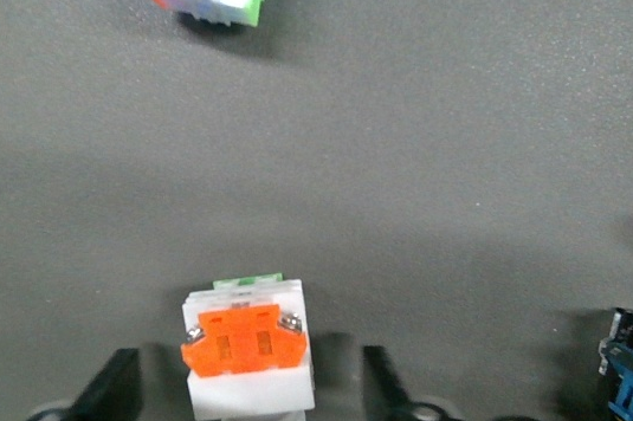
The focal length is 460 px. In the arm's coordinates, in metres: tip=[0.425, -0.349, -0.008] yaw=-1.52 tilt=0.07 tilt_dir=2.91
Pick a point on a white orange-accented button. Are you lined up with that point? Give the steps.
White orange-accented button: at (247, 353)
Where the gripper would land: (252, 384)
Error right in the image ≈ 0.001 m
Error up in the image ≈ 0.025 m
Image right, in the arm's axes = (cos(yaw), sin(yaw)) = (cos(-1.52), sin(-1.52)) = (0.051, -0.999)
Image up, in the arm's axes = (-sin(yaw), cos(yaw)) = (0.999, 0.051)
Move = error right × image right + error up × image up = 0.001 × (0.051, -0.999) + 0.025 × (0.999, 0.051) = (0.025, 0.000) m
Target = tip + move = (0.425, -0.349) + (0.025, 0.000) = (0.450, -0.349) m
Distance to move = √(0.025² + 0.000²) = 0.025 m
Lined up (within 0.02 m)? 0.025 ≥ 0.02, so no
